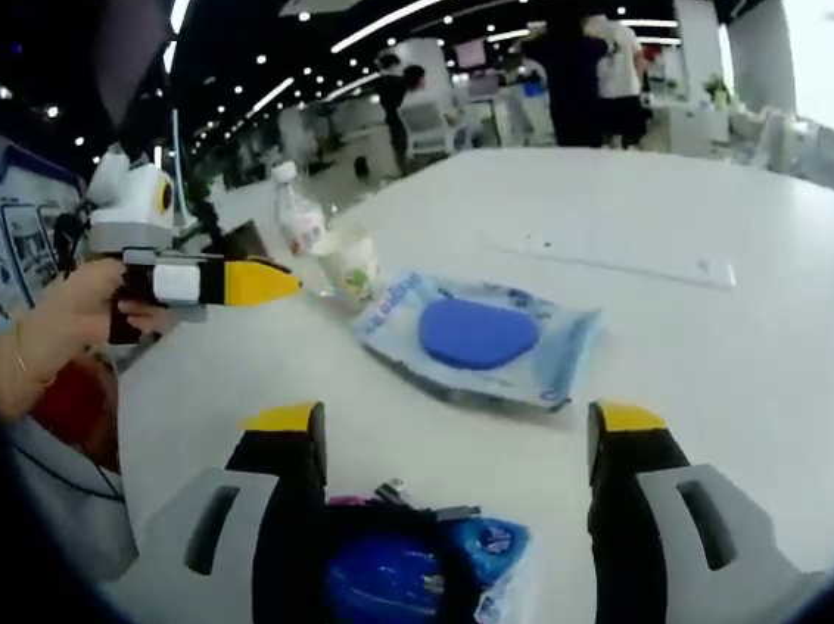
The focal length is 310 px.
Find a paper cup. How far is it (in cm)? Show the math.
Position in the image: (345, 253)
Edge pixels: (329, 279), (373, 251)
Span in the image = √((373 - 329)² + (279 - 251)²) = 52 px
Physical span ≈ 5.5 cm
Distance = focal length · physical span / span in the image = 310 · 5.5 / 52 = 32.8 cm
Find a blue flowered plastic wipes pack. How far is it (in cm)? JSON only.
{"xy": [541, 376], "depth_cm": 20.9}
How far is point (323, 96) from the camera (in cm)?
423.0
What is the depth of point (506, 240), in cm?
41.1
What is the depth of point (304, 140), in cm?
438.7
